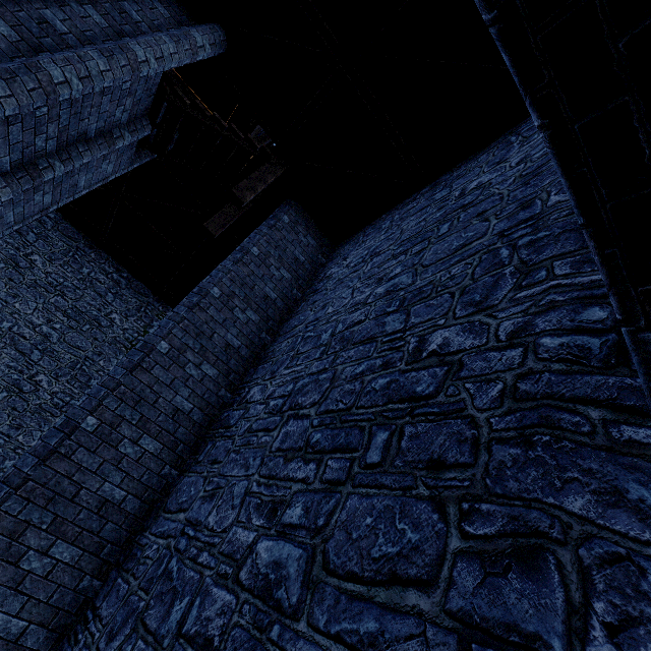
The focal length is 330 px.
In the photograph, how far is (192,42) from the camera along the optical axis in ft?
19.8

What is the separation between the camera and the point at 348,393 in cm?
348

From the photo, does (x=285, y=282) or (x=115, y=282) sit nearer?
(x=285, y=282)

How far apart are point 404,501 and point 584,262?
2.21 meters

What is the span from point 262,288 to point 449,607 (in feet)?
21.1

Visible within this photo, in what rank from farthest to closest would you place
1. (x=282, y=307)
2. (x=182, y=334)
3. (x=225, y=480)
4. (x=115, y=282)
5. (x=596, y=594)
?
(x=115, y=282), (x=282, y=307), (x=182, y=334), (x=225, y=480), (x=596, y=594)

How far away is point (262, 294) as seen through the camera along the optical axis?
7.22 metres

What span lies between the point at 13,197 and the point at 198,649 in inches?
272

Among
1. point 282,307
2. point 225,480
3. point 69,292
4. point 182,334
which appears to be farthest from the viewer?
point 69,292

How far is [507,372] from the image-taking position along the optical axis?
229cm

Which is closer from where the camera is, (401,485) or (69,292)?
(401,485)

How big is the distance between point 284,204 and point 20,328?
11.4m

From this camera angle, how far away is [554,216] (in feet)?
10.3

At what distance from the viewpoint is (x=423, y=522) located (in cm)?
194

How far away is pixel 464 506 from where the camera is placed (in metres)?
1.85

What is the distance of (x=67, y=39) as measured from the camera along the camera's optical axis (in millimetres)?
4879

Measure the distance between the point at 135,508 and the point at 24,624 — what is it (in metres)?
1.44

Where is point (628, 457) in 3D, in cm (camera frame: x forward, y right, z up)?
(148, 138, -60)

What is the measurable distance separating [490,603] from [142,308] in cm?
1667

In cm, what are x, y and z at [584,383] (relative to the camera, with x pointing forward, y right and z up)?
(185, 147, -33)

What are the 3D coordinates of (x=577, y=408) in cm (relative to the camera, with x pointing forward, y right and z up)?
(179, 138, -46)

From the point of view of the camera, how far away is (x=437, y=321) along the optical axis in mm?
3277

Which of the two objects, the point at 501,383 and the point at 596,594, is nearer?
the point at 596,594
